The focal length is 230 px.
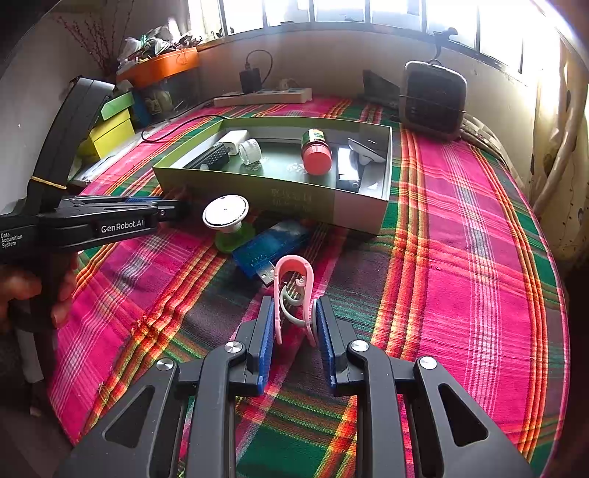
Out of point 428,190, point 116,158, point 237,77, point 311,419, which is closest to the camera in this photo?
point 311,419

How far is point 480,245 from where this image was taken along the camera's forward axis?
151 mm

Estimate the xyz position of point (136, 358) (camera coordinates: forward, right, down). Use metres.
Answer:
(0.112, -0.106, 0.076)

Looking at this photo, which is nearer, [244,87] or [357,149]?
[357,149]

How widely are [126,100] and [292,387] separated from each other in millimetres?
727

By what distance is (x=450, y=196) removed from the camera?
196mm

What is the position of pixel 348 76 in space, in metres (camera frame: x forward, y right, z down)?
(0.436, 0.137, -0.425)

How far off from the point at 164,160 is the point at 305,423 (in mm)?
279

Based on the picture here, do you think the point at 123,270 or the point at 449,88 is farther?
the point at 449,88

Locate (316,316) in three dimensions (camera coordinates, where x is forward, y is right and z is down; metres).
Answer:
(0.111, 0.011, 0.036)

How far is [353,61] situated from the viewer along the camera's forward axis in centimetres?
40.1

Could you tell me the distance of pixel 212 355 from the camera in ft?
0.234

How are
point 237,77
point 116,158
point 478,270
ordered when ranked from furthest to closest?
point 237,77
point 116,158
point 478,270

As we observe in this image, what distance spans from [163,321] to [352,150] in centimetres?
24.5

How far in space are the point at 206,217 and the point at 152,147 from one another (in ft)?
1.176

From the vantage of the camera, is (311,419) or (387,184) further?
(387,184)

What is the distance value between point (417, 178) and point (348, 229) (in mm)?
123

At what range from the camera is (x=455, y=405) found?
4.4 centimetres

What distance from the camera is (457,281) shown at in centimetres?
13.3

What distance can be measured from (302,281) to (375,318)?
0.166 ft

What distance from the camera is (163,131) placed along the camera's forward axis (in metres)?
0.424

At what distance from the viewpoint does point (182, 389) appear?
61mm

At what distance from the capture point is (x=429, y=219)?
0.175 metres
